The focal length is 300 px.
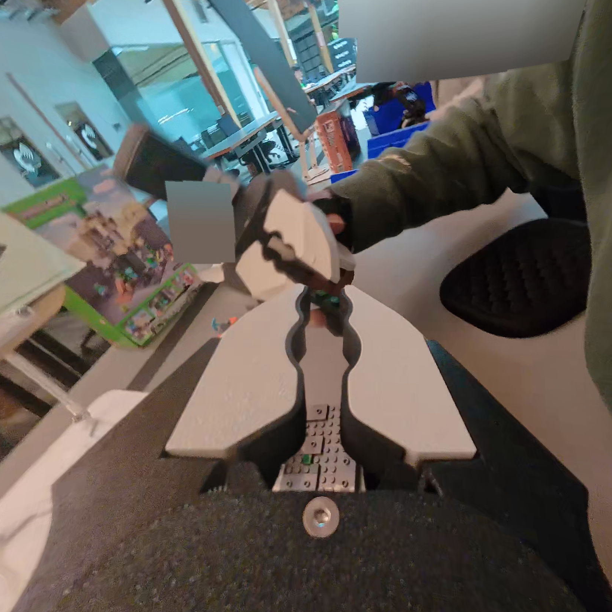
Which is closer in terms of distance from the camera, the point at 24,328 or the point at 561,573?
the point at 561,573

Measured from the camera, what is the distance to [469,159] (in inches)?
11.97

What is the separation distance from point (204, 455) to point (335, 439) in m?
0.22

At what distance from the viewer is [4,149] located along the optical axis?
412.1cm

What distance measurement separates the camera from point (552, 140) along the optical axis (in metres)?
0.25

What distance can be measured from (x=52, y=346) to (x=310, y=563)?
5.784 ft

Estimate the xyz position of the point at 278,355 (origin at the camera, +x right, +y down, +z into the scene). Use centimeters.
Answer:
(-0.7, 1.4, 8.8)

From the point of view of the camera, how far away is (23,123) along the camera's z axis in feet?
14.10

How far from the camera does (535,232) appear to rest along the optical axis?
32.9cm

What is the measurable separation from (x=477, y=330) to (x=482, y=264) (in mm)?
88

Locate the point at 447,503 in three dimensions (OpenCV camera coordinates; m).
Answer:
(0.025, 0.034, 0.049)

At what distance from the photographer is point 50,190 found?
1.573ft

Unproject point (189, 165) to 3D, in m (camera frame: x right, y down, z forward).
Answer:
(-0.080, -0.098, 0.220)

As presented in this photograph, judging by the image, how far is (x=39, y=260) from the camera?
39.4 centimetres

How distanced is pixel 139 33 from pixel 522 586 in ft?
23.80

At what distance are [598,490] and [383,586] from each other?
0.724 ft

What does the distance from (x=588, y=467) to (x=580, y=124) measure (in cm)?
22.0

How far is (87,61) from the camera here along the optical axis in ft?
16.43

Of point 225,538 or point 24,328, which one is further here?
point 24,328

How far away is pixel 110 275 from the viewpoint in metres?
0.53
